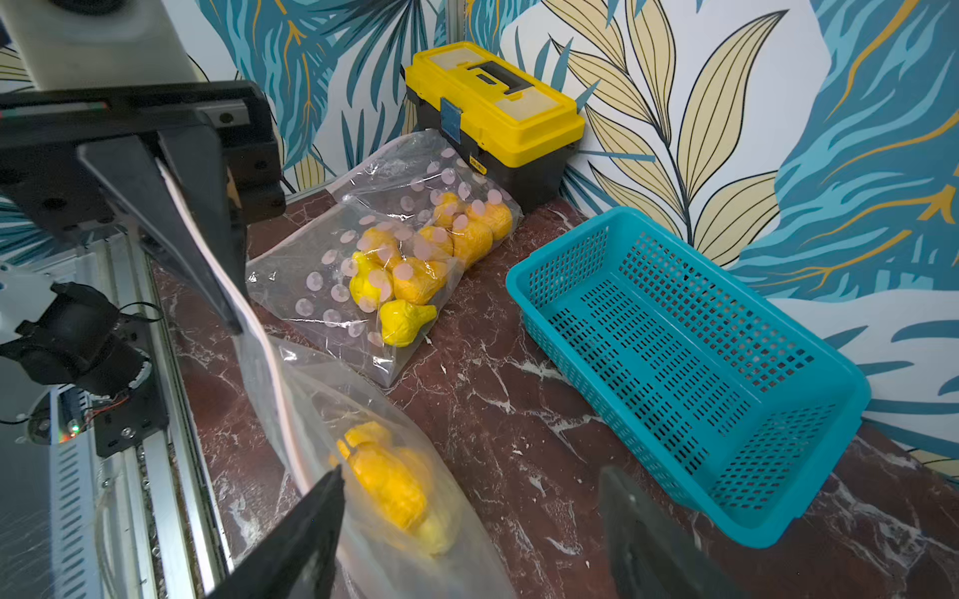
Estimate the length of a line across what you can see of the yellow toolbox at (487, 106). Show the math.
Physical span ≈ 36.0 cm
Edges: (420, 52), (563, 167)
Span in the image = √((563 - 420)² + (167 - 52)²) = 184 px
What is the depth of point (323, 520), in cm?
8.2
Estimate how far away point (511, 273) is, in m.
0.45
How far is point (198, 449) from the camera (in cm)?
41.7
